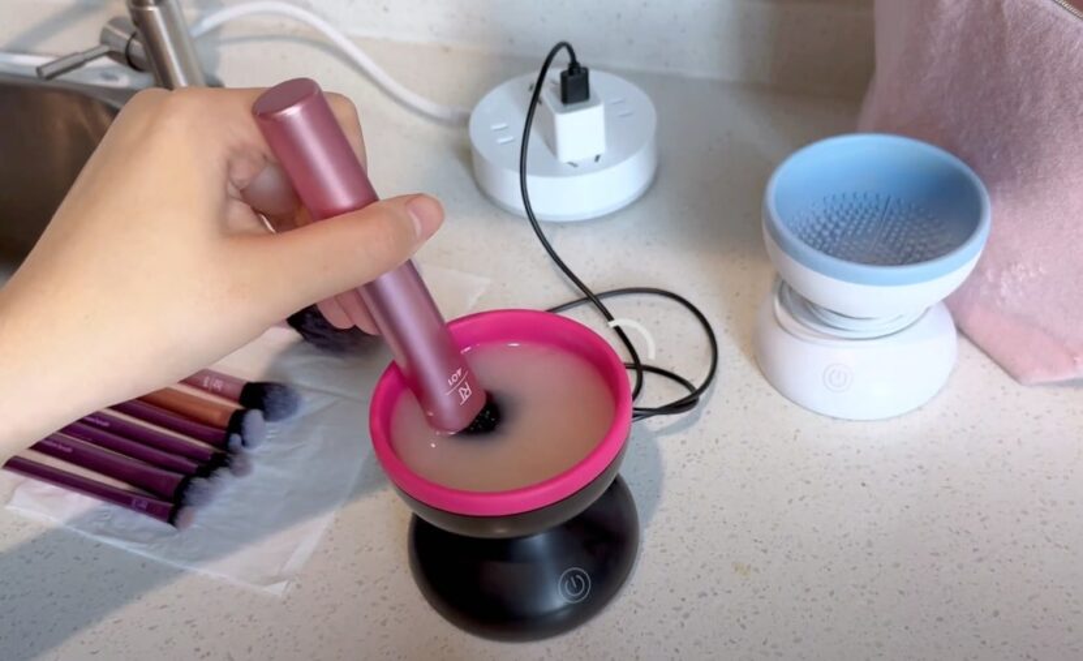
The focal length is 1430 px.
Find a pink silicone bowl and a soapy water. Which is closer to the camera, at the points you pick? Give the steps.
Pink silicone bowl: pixel (523, 496), depth ≈ 49.6 cm
Soapy water: pixel (527, 426), depth ≈ 54.8 cm
Depths: 49.6 < 54.8
Closer: pink silicone bowl
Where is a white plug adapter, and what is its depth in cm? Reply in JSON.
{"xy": [545, 161], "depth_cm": 73.1}
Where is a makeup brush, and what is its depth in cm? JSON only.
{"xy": [392, 290], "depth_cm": 51.6}
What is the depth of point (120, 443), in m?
0.633
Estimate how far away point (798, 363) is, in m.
0.618
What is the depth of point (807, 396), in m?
0.622
